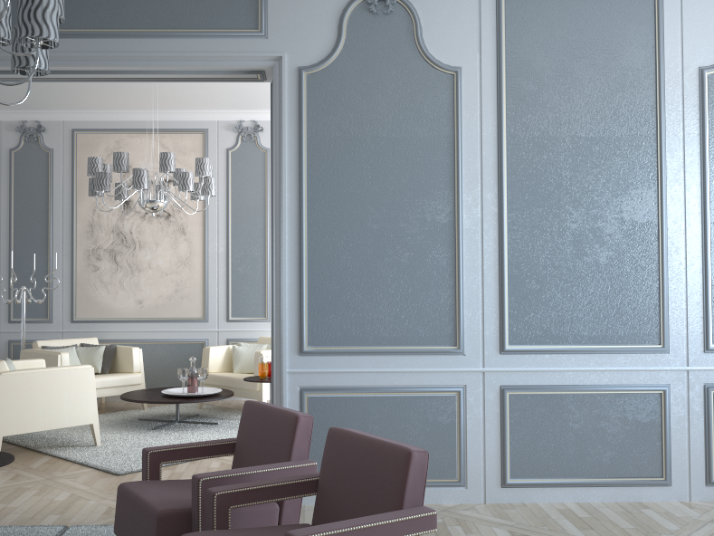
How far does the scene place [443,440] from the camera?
4020 millimetres

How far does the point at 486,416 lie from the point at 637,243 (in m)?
1.16

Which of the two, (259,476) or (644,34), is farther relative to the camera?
(644,34)

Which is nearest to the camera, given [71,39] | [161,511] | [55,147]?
[161,511]

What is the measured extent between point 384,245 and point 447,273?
13.7 inches

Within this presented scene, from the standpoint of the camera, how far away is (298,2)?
4019mm

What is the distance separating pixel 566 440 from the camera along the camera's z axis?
4054 millimetres

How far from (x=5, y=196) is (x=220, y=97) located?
7.63ft

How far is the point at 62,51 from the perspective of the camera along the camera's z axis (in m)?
3.94

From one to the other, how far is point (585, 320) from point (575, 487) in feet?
2.74

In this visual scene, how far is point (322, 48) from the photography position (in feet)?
13.2

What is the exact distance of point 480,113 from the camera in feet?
13.4

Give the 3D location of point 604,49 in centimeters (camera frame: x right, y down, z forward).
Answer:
(125, -111, 411)

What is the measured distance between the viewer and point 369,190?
4024mm

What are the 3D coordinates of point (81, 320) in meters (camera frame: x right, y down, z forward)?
(-2.60, 0.50, 7.48)

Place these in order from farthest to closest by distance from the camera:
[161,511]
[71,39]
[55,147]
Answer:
[55,147]
[71,39]
[161,511]

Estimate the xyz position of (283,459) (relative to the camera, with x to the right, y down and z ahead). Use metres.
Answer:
(-0.26, 0.68, 2.86)

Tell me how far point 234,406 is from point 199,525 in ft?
15.2

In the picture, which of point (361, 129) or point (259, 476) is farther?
point (361, 129)

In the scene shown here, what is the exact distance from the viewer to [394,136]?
13.2 ft

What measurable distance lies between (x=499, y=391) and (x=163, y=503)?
1.94 metres

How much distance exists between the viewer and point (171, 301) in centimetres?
755

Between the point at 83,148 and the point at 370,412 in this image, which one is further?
the point at 83,148
